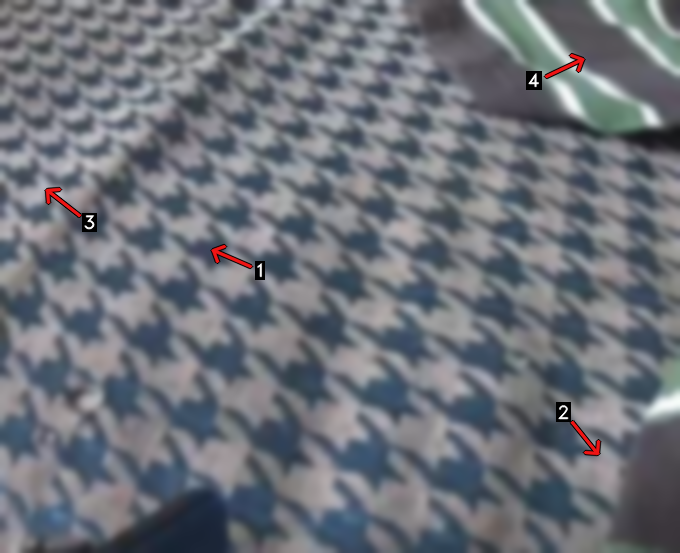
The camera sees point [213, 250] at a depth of 25.8 centimetres.
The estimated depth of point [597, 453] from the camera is 19.3 centimetres.
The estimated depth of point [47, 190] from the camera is 28.4 centimetres.
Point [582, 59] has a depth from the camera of 35.8 centimetres.
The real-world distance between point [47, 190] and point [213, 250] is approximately 8.2 centimetres.
